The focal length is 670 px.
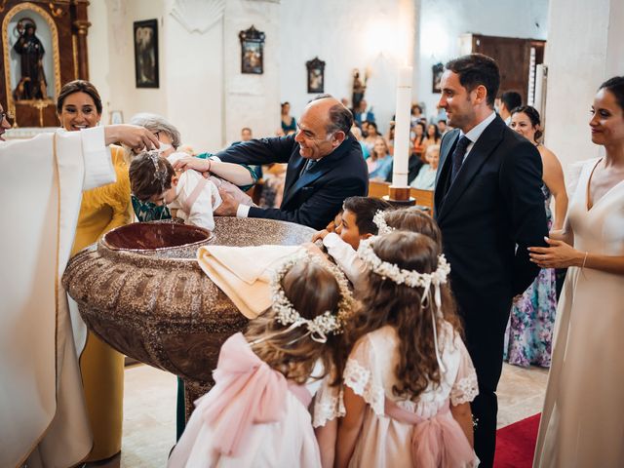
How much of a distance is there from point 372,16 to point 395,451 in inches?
467

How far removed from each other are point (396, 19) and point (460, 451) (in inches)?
479

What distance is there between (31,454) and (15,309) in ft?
1.95

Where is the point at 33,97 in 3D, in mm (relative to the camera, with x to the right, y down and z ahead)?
(-3974, -1956, 9570)

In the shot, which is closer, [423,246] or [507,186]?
[423,246]

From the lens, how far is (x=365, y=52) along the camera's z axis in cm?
1278

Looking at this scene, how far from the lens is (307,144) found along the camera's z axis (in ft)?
9.63

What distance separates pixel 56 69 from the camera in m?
9.66

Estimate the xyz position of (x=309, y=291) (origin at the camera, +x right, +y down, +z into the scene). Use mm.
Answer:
(-6, 144, 1689)

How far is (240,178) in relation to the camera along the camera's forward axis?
2957 millimetres

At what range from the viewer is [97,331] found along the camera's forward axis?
2137 mm

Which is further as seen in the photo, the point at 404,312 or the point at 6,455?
the point at 6,455

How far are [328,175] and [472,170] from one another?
2.40ft

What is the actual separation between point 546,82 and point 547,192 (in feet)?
2.72

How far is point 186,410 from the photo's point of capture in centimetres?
250

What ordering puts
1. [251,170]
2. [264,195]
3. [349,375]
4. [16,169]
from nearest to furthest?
[349,375] < [16,169] < [251,170] < [264,195]

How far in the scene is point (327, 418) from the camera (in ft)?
5.84

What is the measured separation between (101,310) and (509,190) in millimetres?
1420

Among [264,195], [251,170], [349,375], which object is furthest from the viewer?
[264,195]

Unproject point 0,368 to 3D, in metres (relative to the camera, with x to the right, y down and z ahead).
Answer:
(-1.09, 0.47, 2.35)

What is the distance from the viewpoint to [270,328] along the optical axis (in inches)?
68.1

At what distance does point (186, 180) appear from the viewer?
8.54ft

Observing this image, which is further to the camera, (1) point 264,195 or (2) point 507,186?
(1) point 264,195
